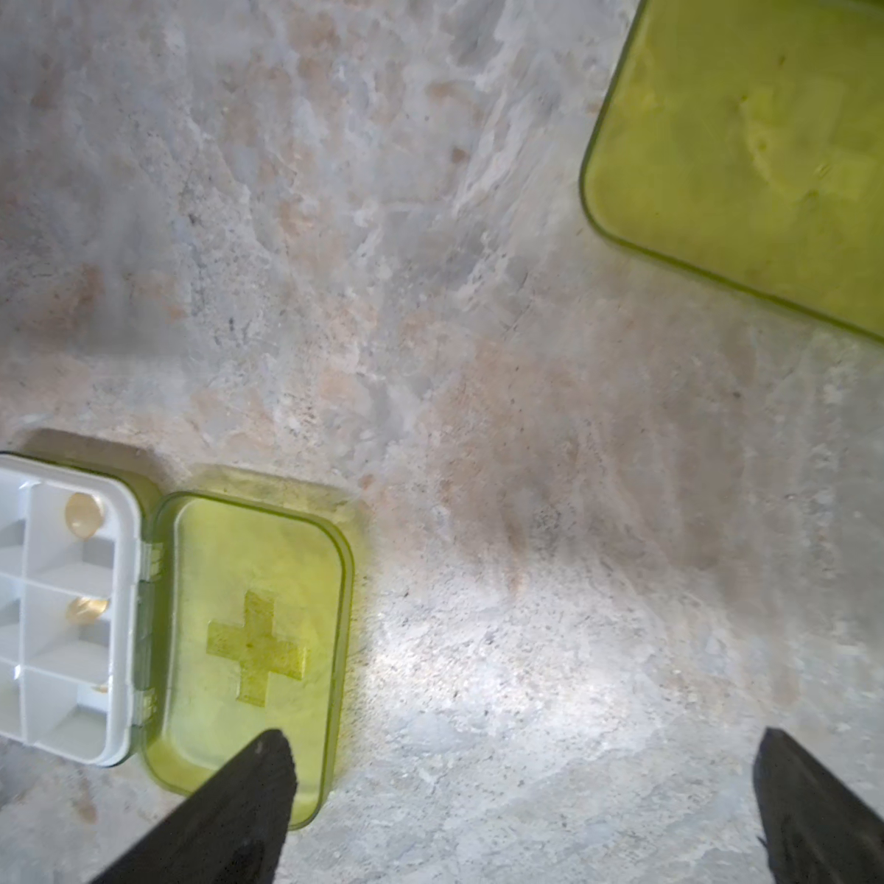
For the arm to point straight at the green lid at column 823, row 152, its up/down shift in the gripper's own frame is 3.9 in up.
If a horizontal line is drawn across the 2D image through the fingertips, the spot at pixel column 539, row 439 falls above it.
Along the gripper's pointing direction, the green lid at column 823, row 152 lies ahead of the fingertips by 3.3 in.
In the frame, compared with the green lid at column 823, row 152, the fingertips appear lower.
